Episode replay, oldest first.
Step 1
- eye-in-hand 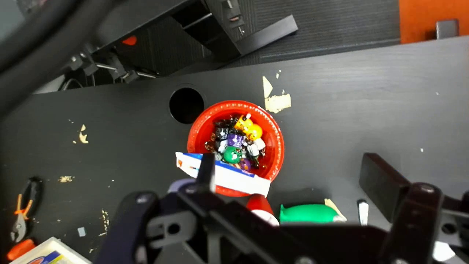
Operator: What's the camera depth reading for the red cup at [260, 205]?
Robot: 47 cm
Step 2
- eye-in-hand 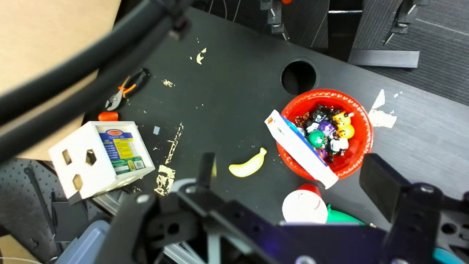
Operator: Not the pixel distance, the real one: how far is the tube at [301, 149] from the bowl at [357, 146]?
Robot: 11 cm
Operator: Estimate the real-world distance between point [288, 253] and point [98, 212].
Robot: 72 cm
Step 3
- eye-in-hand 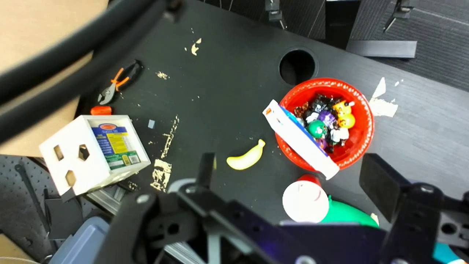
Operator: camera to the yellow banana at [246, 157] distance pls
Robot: 58 cm
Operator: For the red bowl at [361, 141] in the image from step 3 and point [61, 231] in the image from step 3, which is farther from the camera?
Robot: point [61, 231] in the image from step 3
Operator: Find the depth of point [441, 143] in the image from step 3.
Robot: 49 cm
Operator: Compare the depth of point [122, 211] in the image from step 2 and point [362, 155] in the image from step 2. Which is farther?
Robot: point [362, 155] in the image from step 2
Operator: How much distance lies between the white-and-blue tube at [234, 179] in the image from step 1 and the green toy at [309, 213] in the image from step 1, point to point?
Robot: 15 cm
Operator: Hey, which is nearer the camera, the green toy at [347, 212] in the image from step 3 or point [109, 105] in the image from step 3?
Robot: the green toy at [347, 212] in the image from step 3
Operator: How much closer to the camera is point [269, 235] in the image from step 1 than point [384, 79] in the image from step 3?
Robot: 43 cm
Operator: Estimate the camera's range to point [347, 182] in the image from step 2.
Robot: 55 cm
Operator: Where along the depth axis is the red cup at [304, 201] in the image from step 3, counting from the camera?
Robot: 47 cm
